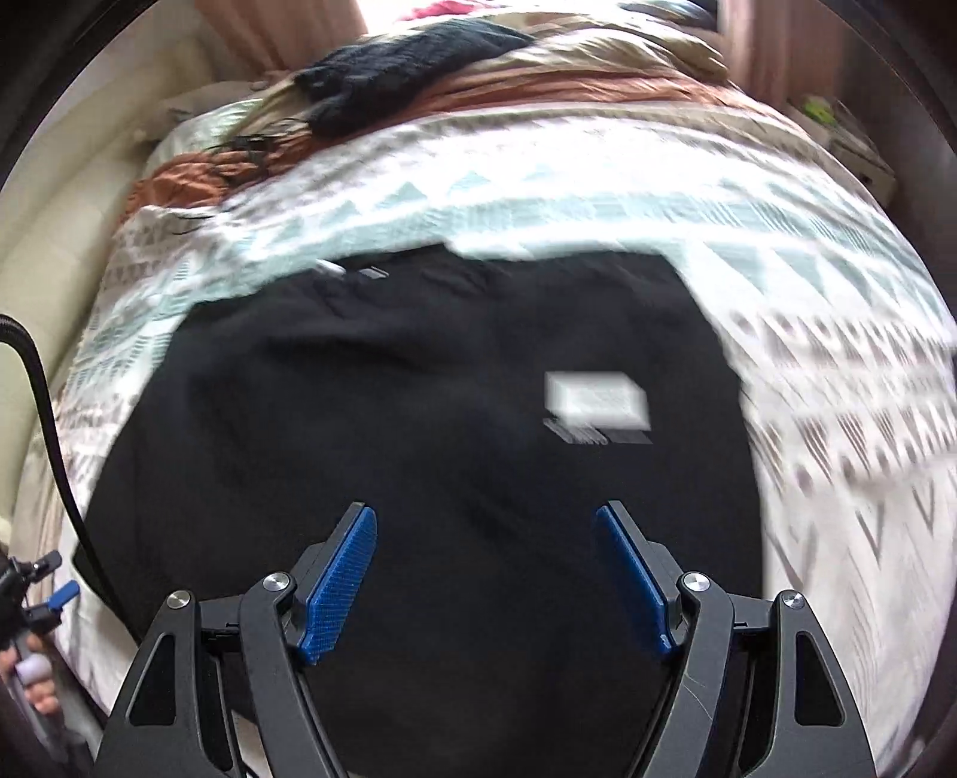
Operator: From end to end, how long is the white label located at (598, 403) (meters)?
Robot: Somewhere around 0.057 m.
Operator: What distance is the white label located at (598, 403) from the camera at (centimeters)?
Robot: Roughly 19.5 cm from the viewpoint.
